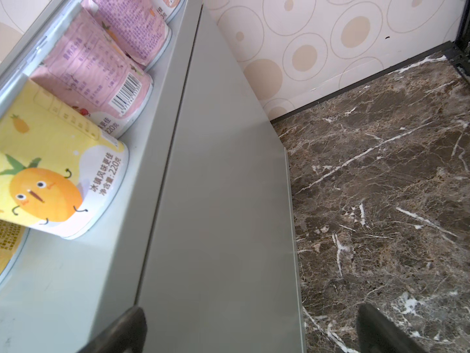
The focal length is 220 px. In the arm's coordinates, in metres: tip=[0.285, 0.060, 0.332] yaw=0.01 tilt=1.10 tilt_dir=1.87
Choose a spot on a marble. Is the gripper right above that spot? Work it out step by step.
Marble: pixel (429, 211)
Going straight down, the gripper lands at: (349, 331)
Gap right in the picture: about 0.157 m
Gap up in the picture: about 0.153 m
Picture right, in the arm's axes = (cos(yaw), sin(yaw)) = (cos(0.01), sin(0.01)) = (1.000, 0.010)
Picture up, in the arm's axes = (-sin(yaw), cos(yaw)) = (-0.010, 1.000)
Move = gap right * picture right + gap up * picture up = 0.157 * (1.000, 0.010) + 0.153 * (-0.010, 1.000) = (0.155, 0.155) m
Target = tip + move = (0.285, 0.060) + (0.155, 0.155) = (0.440, 0.215) m
Length of the move = sqrt(0.155^2 + 0.155^2) = 0.219 m
Lined up (within 0.02 m)? 0.219 >= 0.02, so no
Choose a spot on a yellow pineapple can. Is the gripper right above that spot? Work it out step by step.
Yellow pineapple can: pixel (40, 176)
Going straight down, the gripper lands at: (349, 331)
Gap right in the picture: about -0.084 m
Gap up in the picture: about 0.059 m
Picture right, in the arm's axes = (cos(yaw), sin(yaw)) = (cos(0.01), sin(0.01)) = (1.000, 0.010)
Picture up, in the arm's axes = (-sin(yaw), cos(yaw)) = (-0.010, 1.000)
Move = gap right * picture right + gap up * picture up = -0.084 * (1.000, 0.010) + 0.059 * (-0.010, 1.000) = (-0.085, 0.058) m
Target = tip + move = (0.285, 0.060) + (-0.085, 0.058) = (0.200, 0.118) m
Length of the move = sqrt((-0.085)^2 + 0.058^2) = 0.103 m
Lined up (within 0.02 m)? 0.103 >= 0.02, so no
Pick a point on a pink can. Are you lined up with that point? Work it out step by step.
Pink can: pixel (87, 72)
Going straight down, the gripper lands at: (349, 331)
Gap right in the picture: about -0.087 m
Gap up in the picture: about 0.138 m
Picture right, in the arm's axes = (cos(yaw), sin(yaw)) = (cos(0.01), sin(0.01)) = (1.000, 0.010)
Picture up, in the arm's axes = (-sin(yaw), cos(yaw)) = (-0.010, 1.000)
Move = gap right * picture right + gap up * picture up = -0.087 * (1.000, 0.010) + 0.138 * (-0.010, 1.000) = (-0.088, 0.137) m
Target = tip + move = (0.285, 0.060) + (-0.088, 0.137) = (0.197, 0.197) m
Length of the move = sqrt((-0.088)^2 + 0.137^2) = 0.163 m
Lined up (within 0.02 m)? 0.163 >= 0.02, so no
